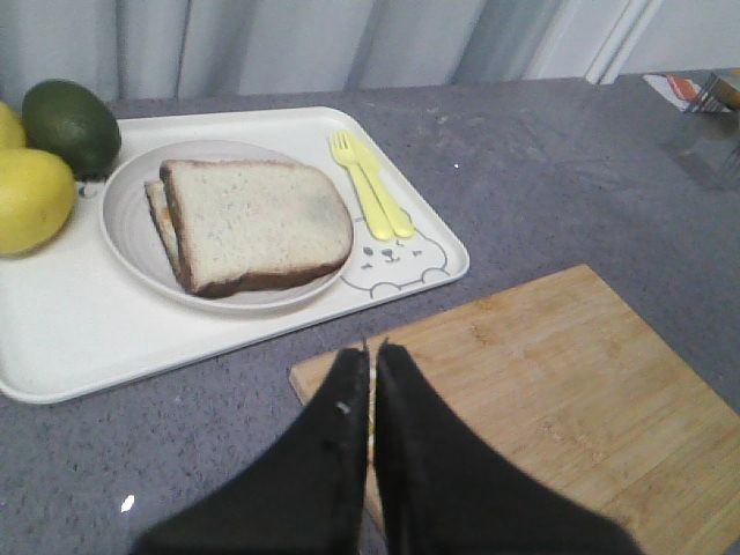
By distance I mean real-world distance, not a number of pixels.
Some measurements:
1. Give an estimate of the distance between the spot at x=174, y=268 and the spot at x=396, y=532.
about 35.3 cm
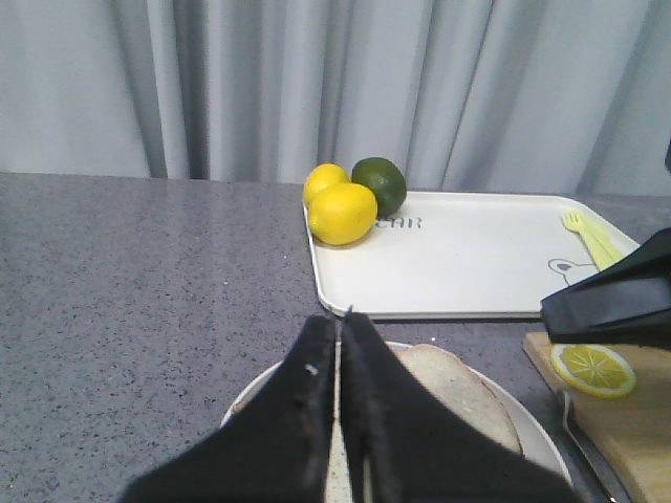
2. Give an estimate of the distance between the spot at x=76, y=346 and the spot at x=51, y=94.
about 37.6 cm
